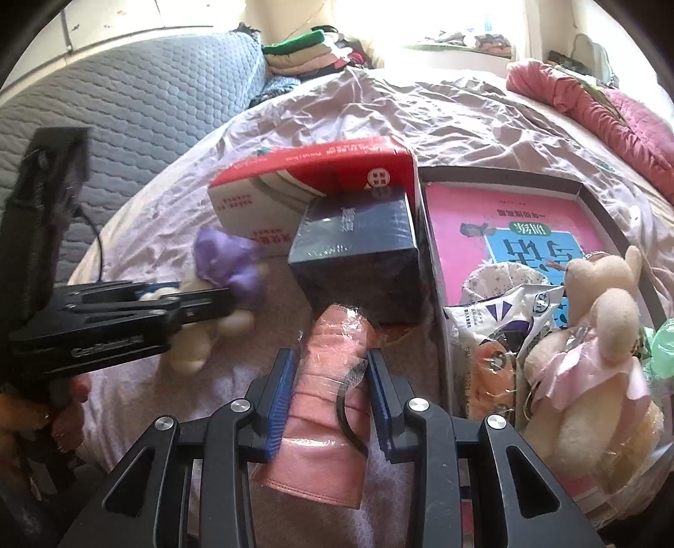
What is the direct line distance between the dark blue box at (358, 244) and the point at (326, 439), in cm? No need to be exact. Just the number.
10
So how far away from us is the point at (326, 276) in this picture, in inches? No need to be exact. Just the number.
6
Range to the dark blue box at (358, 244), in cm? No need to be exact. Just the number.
14
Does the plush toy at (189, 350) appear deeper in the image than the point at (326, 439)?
yes
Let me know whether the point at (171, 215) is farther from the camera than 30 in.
no
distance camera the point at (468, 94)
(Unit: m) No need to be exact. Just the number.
0.48
